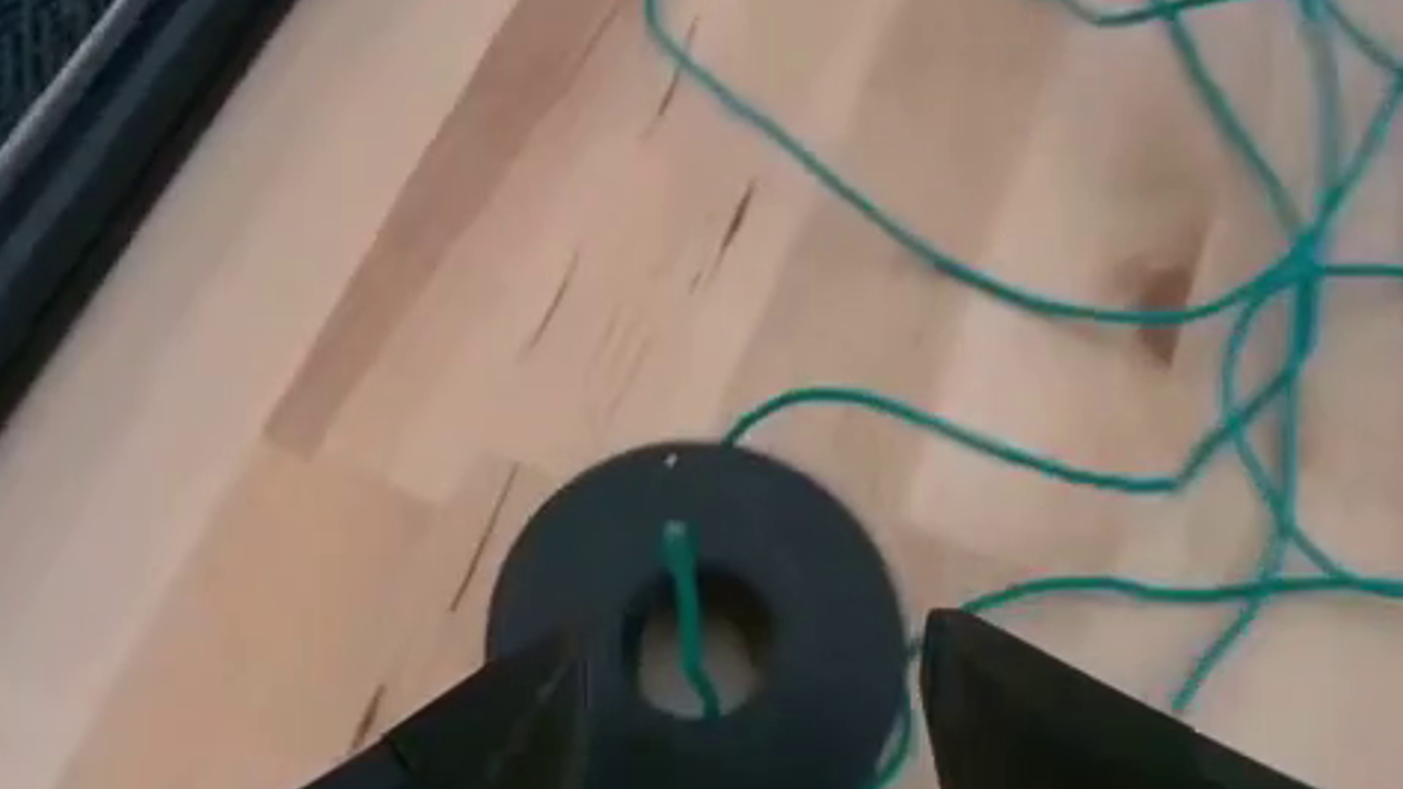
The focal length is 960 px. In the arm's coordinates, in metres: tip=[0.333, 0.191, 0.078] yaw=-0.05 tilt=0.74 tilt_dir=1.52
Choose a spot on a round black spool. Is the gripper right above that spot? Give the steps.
Round black spool: pixel (695, 654)
Going straight down, the gripper lands at: (749, 719)
Error right in the picture: about -0.008 m
Error up in the picture: about 0.012 m
Picture right, in the arm's axes = (cos(yaw), sin(yaw)) = (cos(-0.05), sin(-0.05)) = (0.999, -0.050)
Picture up, in the arm's axes = (-sin(yaw), cos(yaw)) = (0.050, 0.999)
Move = error right * picture right + error up * picture up = -0.008 * (0.999, -0.050) + 0.012 * (0.050, 0.999) = (-0.007, 0.012) m
Target = tip + move = (0.333, 0.191) + (-0.007, 0.012) = (0.326, 0.203) m
Distance to move = sqrt((-0.007)^2 + 0.012^2) = 0.014 m
Lined up (within 0.02 m)? 0.014 < 0.02, so yes
